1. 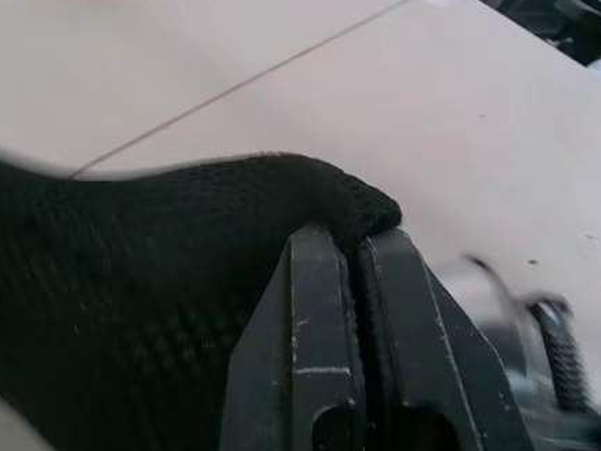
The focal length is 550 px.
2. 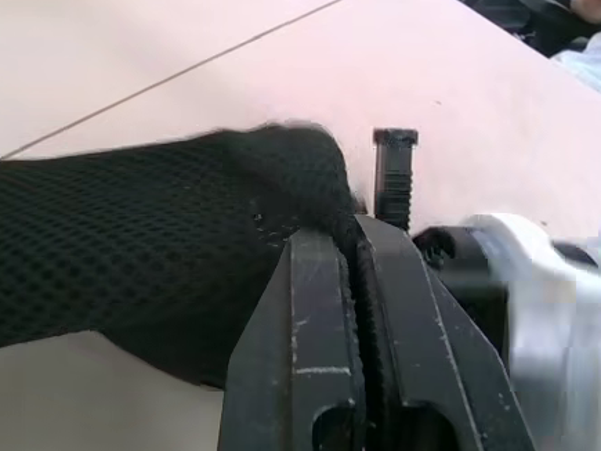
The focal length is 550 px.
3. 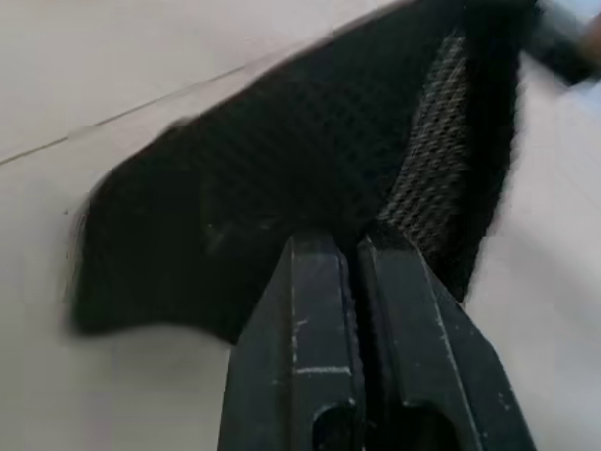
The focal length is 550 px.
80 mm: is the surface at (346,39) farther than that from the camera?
Yep
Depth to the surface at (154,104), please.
About 275 mm from the camera.
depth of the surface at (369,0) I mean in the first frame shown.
Its depth is about 463 mm.
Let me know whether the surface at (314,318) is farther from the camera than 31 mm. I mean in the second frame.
Yep
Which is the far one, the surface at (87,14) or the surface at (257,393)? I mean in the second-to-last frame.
The surface at (87,14) lies farther out.
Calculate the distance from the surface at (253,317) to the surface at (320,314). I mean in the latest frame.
Around 9 mm, point to point.
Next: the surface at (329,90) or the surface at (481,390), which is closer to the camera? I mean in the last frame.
Should be the surface at (481,390).
